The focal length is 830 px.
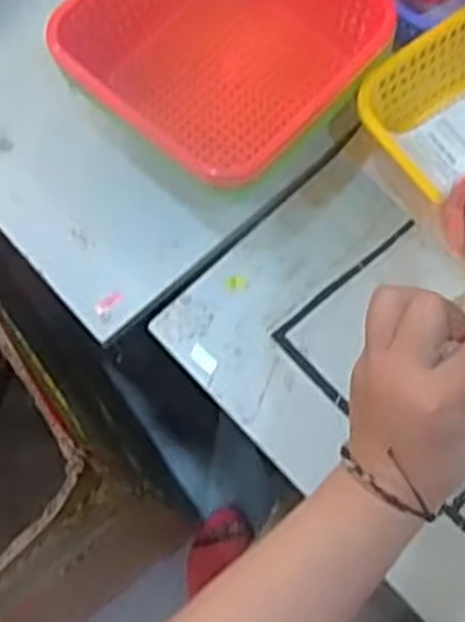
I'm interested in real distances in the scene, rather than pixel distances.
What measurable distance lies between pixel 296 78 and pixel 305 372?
10.22 inches

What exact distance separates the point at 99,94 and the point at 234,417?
0.294 metres

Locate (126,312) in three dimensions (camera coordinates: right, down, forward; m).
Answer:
(-0.087, -0.001, 0.704)

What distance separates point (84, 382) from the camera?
947mm

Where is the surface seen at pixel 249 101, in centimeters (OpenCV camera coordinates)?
(1.5, -18.8, 72.2)

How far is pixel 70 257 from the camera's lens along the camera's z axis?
725 mm

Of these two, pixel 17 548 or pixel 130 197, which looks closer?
pixel 17 548

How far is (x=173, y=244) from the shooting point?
0.719 m

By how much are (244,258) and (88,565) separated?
2.549 feet

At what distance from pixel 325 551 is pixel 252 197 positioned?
1.209 feet

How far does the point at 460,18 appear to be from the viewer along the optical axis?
0.672m

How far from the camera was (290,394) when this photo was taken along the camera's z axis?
0.669 meters

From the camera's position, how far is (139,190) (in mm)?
732

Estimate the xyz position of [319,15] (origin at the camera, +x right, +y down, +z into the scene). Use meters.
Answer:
(0.076, -0.261, 0.703)

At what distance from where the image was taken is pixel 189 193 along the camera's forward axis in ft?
2.366

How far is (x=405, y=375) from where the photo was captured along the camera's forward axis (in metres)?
0.424

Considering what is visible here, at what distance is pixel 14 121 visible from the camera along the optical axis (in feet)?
2.553

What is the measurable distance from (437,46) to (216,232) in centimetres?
24.8

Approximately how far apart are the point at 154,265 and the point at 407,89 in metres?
0.264
